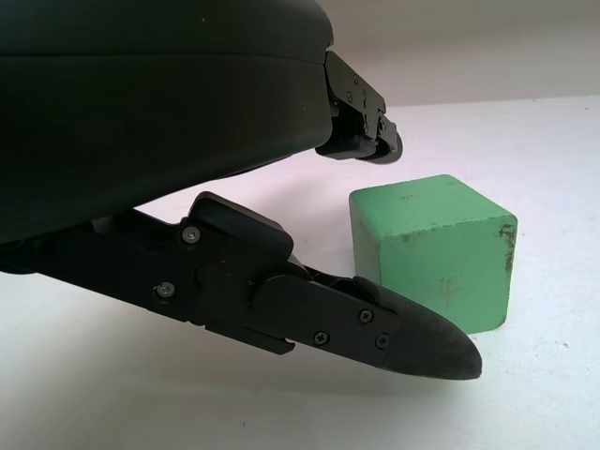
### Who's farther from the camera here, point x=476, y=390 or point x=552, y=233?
Point x=552, y=233.

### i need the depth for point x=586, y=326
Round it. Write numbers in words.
Thirteen centimetres.

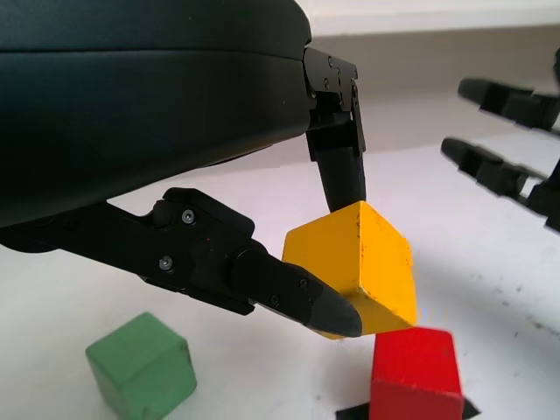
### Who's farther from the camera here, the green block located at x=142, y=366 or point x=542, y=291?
Point x=542, y=291.

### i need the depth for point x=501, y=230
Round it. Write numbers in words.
Thirty-seven centimetres.

